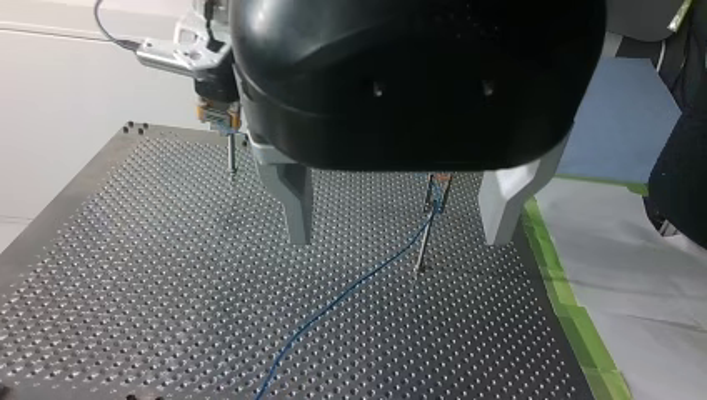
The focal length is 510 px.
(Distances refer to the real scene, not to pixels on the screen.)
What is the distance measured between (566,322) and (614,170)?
24.55 inches

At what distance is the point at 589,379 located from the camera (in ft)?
2.104

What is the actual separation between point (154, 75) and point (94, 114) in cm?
24.4

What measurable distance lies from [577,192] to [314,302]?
66.8 centimetres

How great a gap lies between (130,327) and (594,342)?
1.992 ft

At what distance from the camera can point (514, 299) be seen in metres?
0.752

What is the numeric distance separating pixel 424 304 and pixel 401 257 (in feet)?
0.352

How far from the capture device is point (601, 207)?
103.4cm

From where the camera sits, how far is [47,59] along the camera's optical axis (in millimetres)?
1462

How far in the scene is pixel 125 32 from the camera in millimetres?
1451

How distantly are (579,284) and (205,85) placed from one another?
64.4cm

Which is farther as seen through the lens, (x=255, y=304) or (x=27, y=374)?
(x=255, y=304)

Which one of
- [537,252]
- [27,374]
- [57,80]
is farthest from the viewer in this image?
[57,80]

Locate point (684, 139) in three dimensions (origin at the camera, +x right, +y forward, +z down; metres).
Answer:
(0.643, 1.005, -0.152)

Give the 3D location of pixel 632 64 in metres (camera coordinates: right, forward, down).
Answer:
(0.787, 1.464, -0.437)

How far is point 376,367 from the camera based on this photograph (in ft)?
2.020

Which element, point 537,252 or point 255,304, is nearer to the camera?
point 255,304

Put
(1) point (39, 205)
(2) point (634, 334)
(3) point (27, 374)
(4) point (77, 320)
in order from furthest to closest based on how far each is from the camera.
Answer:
(1) point (39, 205)
(2) point (634, 334)
(4) point (77, 320)
(3) point (27, 374)

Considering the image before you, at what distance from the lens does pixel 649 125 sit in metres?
1.297

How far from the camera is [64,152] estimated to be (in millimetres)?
1634

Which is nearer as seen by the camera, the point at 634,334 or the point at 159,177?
the point at 634,334

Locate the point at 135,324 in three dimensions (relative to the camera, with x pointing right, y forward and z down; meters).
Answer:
(-0.275, 0.626, 0.133)

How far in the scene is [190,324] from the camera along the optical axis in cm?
63.7
